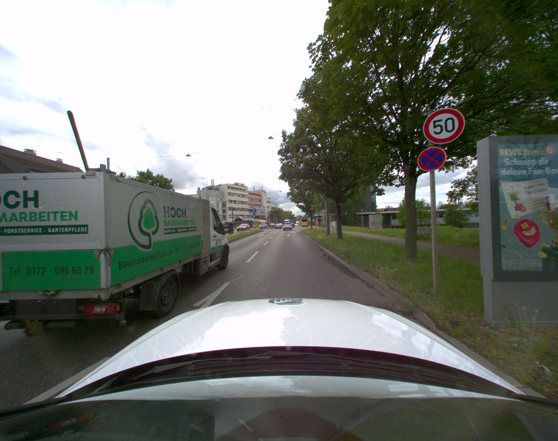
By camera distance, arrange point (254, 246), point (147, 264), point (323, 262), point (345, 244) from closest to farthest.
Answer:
point (147, 264) → point (323, 262) → point (345, 244) → point (254, 246)

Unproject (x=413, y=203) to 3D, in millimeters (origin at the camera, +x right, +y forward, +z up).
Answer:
(3860, 6190, 464)

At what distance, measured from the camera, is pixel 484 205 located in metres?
2.93

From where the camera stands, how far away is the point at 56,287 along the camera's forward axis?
67.1 inches

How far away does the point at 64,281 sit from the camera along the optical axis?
1772 millimetres

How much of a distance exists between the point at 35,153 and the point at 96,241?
86 cm

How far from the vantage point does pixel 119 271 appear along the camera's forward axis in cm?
237

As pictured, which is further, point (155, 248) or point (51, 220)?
point (155, 248)

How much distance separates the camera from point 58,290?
1723 mm

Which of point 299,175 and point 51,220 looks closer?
point 51,220

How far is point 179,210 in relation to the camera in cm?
368

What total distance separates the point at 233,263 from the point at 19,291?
6.42m

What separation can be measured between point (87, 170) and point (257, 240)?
15.7 meters

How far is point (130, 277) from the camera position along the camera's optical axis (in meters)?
2.55

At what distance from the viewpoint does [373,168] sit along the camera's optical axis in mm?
6624

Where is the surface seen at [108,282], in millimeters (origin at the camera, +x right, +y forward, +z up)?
(-1847, 2209, -661)

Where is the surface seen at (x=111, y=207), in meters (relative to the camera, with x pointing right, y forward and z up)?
(-1.90, 2.31, 0.13)

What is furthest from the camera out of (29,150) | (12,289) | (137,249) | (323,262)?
(323,262)

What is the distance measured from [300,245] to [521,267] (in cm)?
1088

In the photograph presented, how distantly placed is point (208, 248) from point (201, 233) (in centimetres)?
59

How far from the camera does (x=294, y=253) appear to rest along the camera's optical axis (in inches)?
394

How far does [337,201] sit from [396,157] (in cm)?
786

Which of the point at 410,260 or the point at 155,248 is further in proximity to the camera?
the point at 410,260
